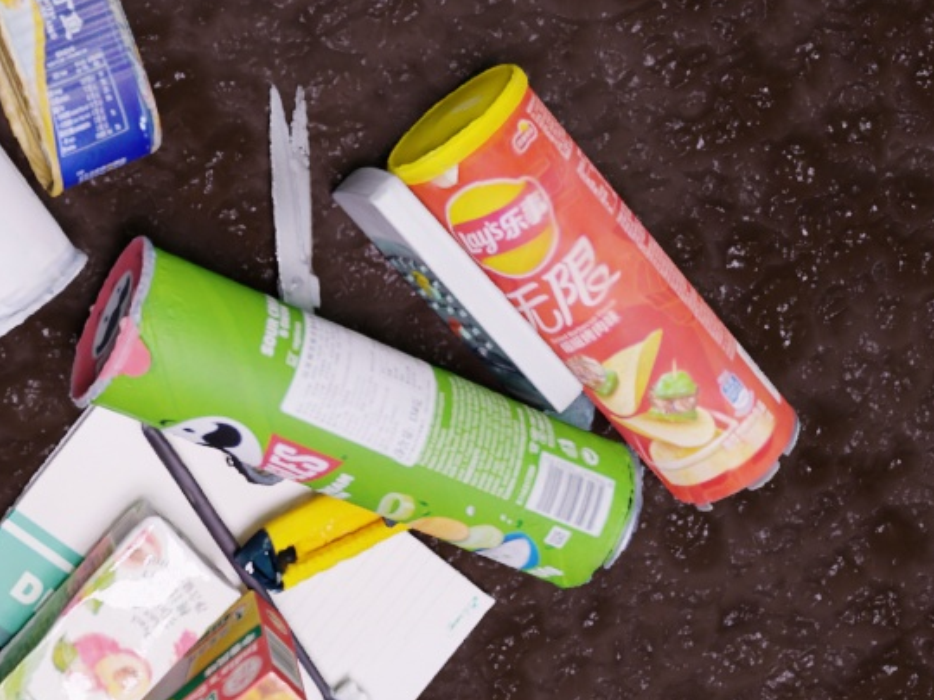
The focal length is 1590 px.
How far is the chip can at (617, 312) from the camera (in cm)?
70.8
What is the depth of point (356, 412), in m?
0.621
